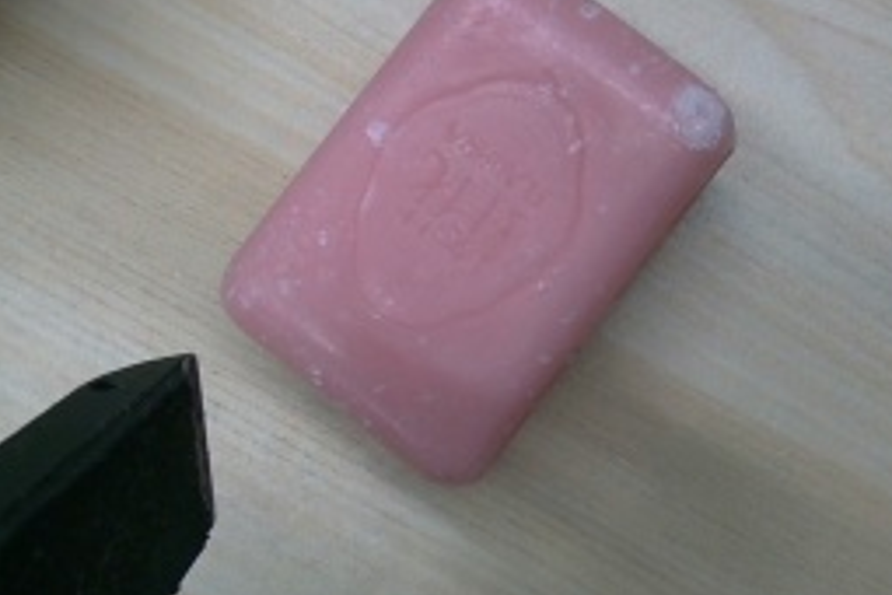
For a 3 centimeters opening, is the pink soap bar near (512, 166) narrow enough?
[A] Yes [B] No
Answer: [B] No
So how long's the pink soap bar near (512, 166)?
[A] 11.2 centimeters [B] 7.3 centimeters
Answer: [B] 7.3 centimeters
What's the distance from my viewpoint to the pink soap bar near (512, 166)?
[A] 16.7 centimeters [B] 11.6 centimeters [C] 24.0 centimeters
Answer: [B] 11.6 centimeters
